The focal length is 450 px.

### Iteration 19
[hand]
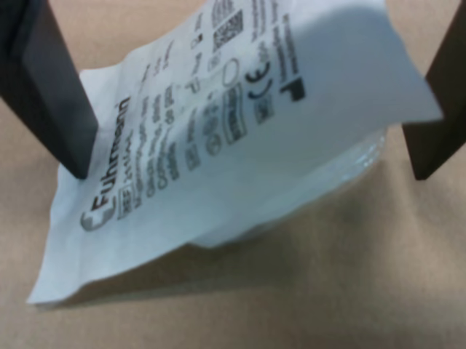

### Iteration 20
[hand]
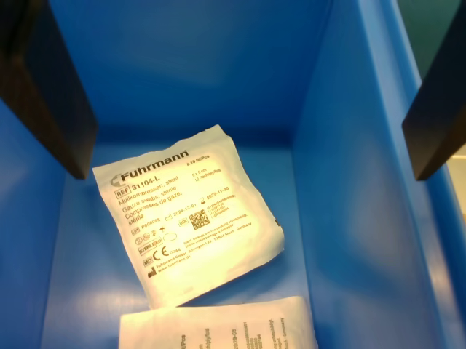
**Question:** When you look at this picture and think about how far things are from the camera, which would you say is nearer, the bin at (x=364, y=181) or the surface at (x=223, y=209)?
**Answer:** bin at (x=364, y=181)

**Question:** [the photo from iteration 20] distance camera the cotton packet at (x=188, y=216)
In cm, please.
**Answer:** 22.3

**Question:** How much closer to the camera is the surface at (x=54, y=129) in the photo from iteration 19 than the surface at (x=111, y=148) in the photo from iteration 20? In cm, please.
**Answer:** 16.3

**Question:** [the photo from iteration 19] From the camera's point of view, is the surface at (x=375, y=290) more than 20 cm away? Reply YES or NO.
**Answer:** NO

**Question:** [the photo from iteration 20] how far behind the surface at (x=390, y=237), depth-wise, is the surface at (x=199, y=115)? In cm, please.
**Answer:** 11.2

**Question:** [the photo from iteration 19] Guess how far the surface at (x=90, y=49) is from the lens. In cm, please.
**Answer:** 15.0

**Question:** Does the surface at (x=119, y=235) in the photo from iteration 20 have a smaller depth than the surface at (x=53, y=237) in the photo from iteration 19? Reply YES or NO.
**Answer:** NO

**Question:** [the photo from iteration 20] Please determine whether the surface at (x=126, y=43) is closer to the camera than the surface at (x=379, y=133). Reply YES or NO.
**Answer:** NO

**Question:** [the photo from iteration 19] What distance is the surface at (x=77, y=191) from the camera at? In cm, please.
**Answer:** 12.0

